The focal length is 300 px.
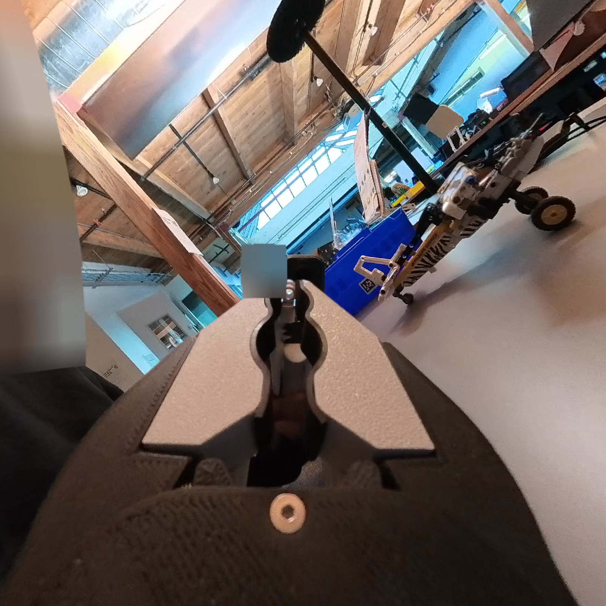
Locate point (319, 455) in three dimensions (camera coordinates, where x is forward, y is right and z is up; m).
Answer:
(0.076, 0.004, -0.039)

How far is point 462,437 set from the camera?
0.067 meters

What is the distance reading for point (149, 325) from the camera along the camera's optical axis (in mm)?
4775

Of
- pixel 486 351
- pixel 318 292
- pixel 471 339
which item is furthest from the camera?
pixel 471 339

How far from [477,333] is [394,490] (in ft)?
0.712

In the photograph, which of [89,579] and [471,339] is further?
[471,339]

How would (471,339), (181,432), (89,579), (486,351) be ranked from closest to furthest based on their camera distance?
(89,579) < (181,432) < (486,351) < (471,339)

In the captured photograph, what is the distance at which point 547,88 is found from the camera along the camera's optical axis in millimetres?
1733

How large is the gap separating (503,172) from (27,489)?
484 millimetres

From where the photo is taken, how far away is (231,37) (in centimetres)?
224.1

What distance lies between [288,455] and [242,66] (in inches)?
185.28

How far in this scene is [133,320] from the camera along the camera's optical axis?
458.9 centimetres

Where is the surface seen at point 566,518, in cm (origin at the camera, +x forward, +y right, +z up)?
(10.6, 9.0, -7.4)

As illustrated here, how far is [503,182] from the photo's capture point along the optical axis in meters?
0.312

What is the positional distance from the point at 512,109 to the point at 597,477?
105.84 inches

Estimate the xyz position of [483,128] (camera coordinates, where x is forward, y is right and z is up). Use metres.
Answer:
(2.255, 1.301, 1.260)

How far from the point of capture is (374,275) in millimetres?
426

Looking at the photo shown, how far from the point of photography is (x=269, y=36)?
1.590 metres

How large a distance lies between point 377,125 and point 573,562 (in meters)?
1.930

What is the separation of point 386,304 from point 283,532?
19.06 inches

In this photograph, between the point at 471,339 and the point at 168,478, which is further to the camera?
the point at 471,339

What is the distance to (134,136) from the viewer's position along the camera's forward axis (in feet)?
7.292

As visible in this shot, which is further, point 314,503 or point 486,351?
point 486,351
